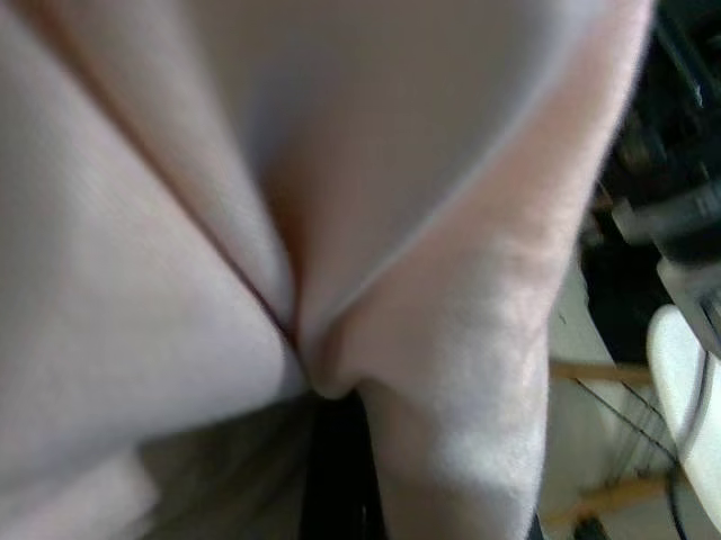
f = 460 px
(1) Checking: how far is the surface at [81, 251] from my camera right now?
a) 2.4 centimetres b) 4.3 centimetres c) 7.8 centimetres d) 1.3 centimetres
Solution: c) 7.8 centimetres
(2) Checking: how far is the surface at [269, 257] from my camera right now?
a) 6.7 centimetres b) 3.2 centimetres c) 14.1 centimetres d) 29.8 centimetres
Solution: a) 6.7 centimetres
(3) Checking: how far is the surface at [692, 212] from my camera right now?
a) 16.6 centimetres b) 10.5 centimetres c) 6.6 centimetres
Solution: a) 16.6 centimetres
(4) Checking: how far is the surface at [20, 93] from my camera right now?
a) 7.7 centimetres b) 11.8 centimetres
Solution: a) 7.7 centimetres
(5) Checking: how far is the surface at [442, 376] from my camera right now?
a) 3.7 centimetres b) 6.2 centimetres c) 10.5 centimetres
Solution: b) 6.2 centimetres
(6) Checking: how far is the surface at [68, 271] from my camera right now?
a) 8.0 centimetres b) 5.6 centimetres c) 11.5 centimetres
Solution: a) 8.0 centimetres
